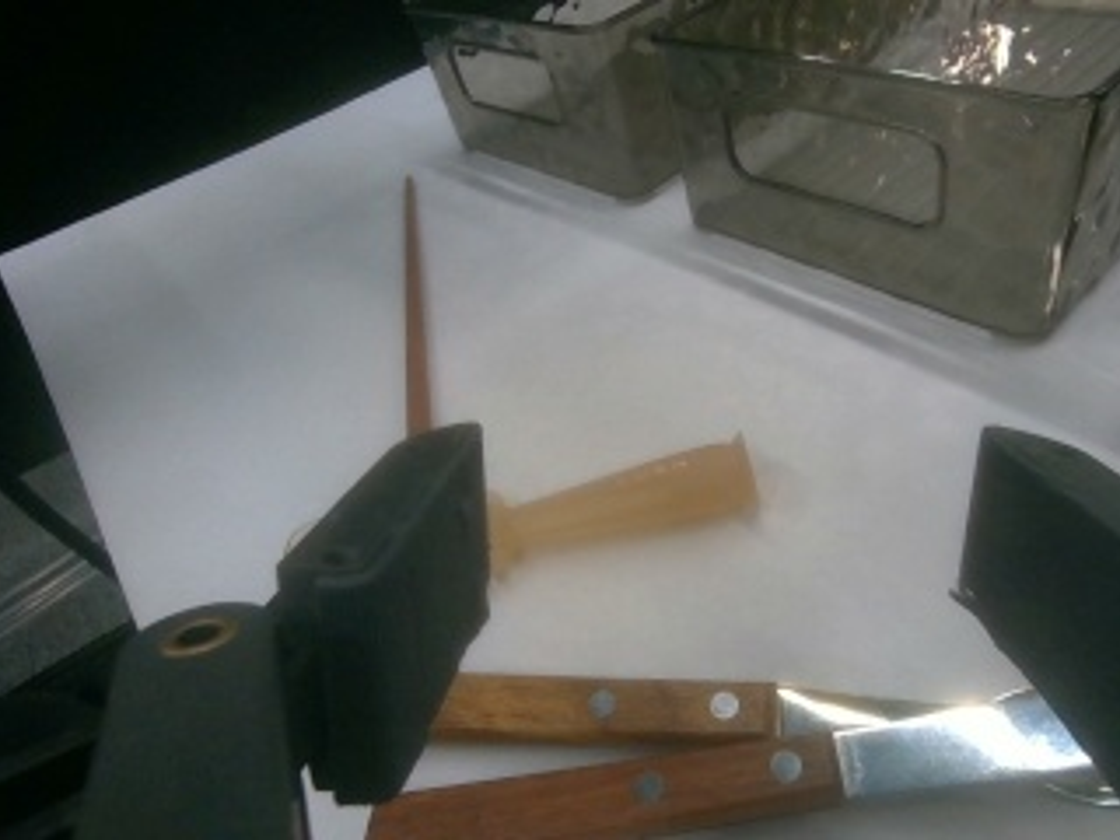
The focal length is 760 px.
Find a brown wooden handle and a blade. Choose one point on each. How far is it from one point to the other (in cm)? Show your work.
Brown wooden handle: at (561, 708), depth ≈ 16.5 cm
Blade: at (995, 743), depth ≈ 14.0 cm
Offset across the image ≈ 8.3 cm
Depth offset = 16.5 - 14.0 = 2.5 cm
Straight-line distance = sqrt(offset across the image^2 + depth offset^2) = sqrt(8.3^2 + 2.5^2) = 8.7 cm
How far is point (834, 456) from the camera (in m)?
0.216
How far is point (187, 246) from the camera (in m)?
0.405
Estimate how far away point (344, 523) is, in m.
0.074
